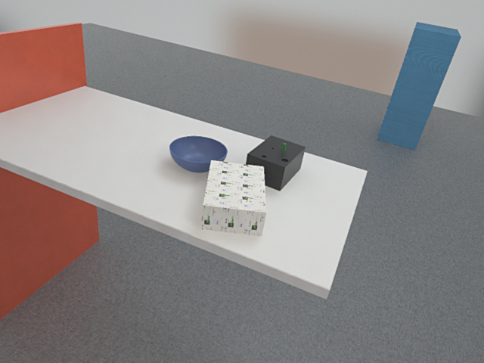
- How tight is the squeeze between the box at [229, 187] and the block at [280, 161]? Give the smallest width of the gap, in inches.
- Approximately 0.8 inches.
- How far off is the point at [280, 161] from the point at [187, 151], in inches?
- Approximately 11.7 inches.
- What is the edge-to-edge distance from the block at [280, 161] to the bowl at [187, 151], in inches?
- Approximately 2.3 inches.
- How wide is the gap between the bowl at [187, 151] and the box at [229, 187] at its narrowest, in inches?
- Approximately 0.3 inches.
